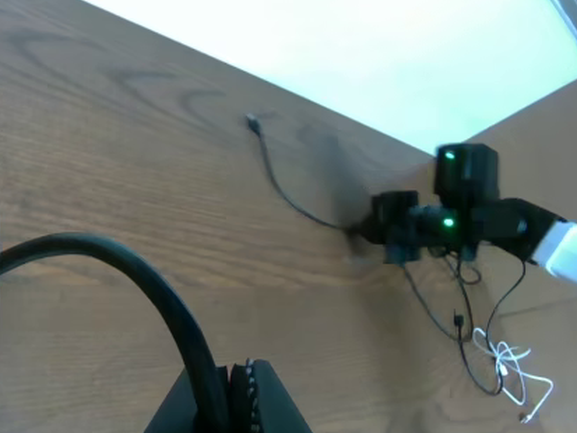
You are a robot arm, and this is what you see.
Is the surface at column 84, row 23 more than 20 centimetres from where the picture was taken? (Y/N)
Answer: Y
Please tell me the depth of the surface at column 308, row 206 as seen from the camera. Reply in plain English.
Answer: From where the picture was taken, the surface at column 308, row 206 is about 68.8 centimetres away.
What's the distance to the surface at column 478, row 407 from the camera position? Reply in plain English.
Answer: The surface at column 478, row 407 has a depth from the camera of 81.2 centimetres.
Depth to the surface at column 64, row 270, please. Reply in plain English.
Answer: The distance from the camera to the surface at column 64, row 270 comes out to 36.6 centimetres.
